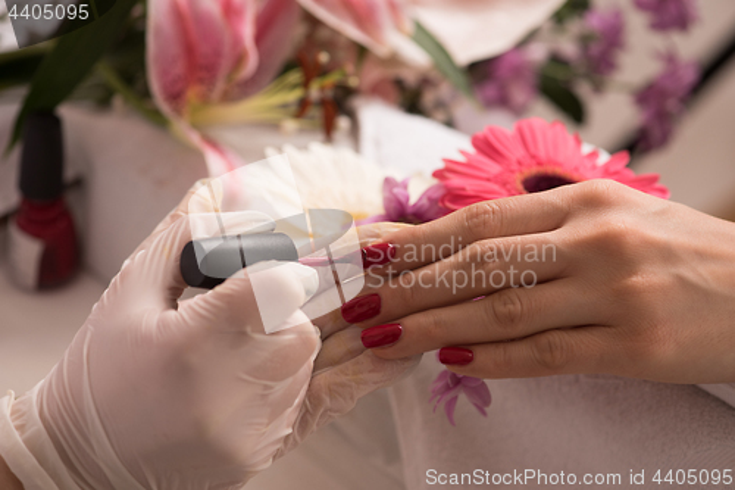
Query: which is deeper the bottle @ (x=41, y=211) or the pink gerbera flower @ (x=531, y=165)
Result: The bottle is deeper.
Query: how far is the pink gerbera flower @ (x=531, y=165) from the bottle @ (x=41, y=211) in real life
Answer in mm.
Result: Just about 228 mm.
